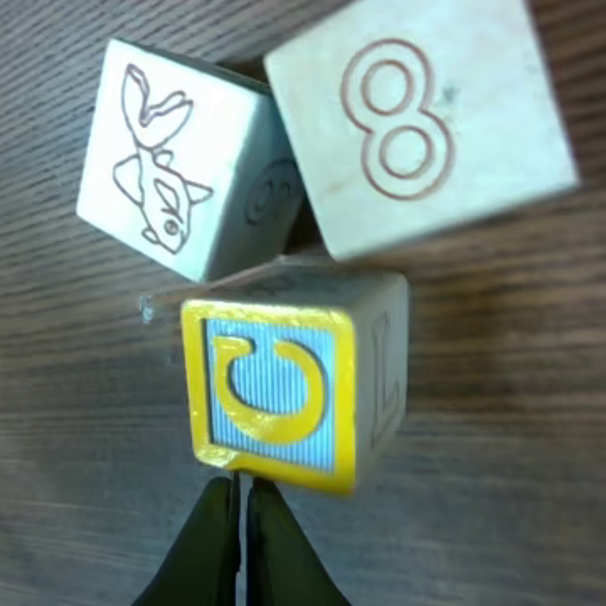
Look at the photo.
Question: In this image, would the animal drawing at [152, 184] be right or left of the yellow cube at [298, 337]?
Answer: left

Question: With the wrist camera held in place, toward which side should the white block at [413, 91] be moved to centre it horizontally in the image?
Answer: left

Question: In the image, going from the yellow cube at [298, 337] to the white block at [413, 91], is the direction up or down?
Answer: up

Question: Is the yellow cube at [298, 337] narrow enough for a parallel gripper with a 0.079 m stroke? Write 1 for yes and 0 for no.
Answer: 1

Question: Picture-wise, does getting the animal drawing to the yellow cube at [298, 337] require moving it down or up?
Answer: down

